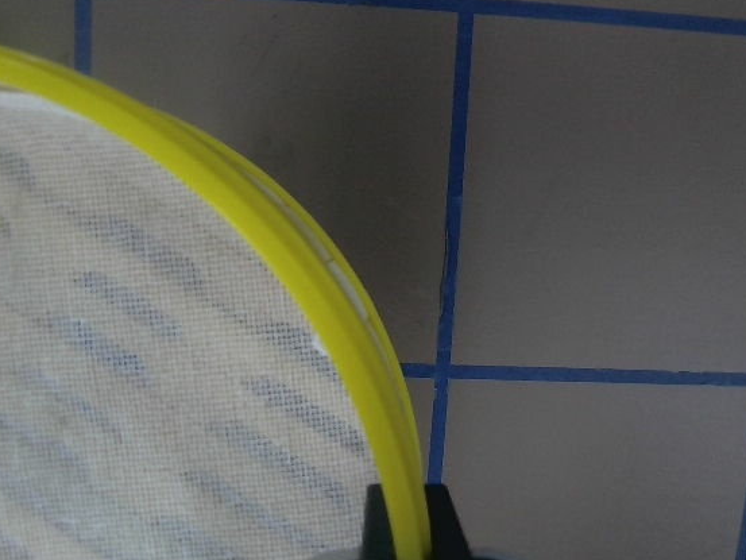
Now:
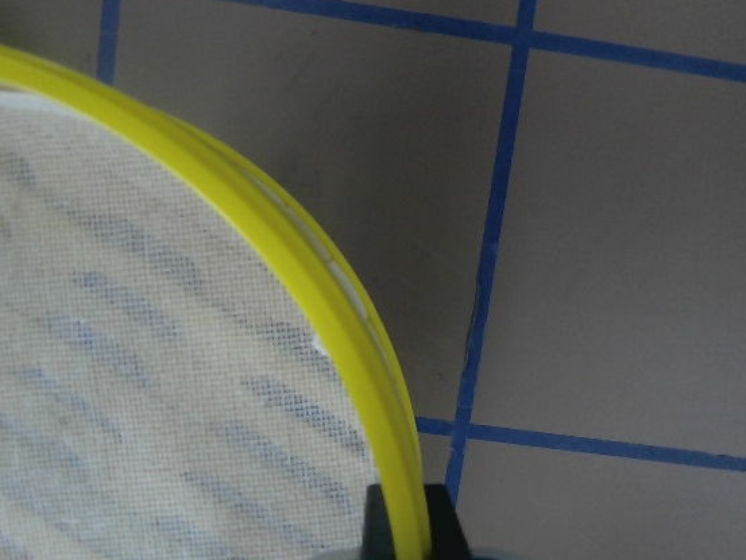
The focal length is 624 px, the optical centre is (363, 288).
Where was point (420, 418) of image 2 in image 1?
[405, 364]
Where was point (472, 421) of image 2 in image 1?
[452, 362]
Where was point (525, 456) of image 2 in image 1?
[504, 390]
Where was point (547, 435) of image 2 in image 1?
[522, 368]
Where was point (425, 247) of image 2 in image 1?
[395, 206]
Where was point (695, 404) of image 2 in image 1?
[653, 327]
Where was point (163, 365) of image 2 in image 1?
moved
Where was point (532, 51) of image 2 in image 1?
[476, 17]
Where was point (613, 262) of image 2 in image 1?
[567, 204]
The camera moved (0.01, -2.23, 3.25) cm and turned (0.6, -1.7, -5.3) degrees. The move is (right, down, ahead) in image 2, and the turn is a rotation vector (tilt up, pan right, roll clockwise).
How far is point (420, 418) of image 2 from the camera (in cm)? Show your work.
In image 1: (405, 364)
Lens distortion: small
With the camera's turn undone = (405, 364) rotated by (-0.6, 1.7, 5.3) degrees = (416, 375)
Disparity in y = 375 - 418 = -43 px
Pixels from centre = 375 - 288 = 87 px
Depth = (focal length × move down - pixels from centre × move ahead) / disparity = (624 × (-2.23) - 87 × 3.25) / (-43) = (-1391.52 - 282.75) / (-43) = -1674.27 / (-43) = 38.9 cm
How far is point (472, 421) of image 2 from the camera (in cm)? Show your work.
In image 1: (452, 362)
Lens distortion: small
With the camera's turn undone = (452, 362) rotated by (-0.6, 1.7, 5.3) degrees = (464, 378)
Disparity in y = 378 - 421 = -43 px
Pixels from centre = 378 - 288 = 90 px
Depth = (focal length × move down - pixels from centre × move ahead) / disparity = (624 × (-2.23) - 90 × 3.25) / (-43) = (-1391.52 - 292.5) / (-43) = -1684.02 / (-43) = 39.2 cm
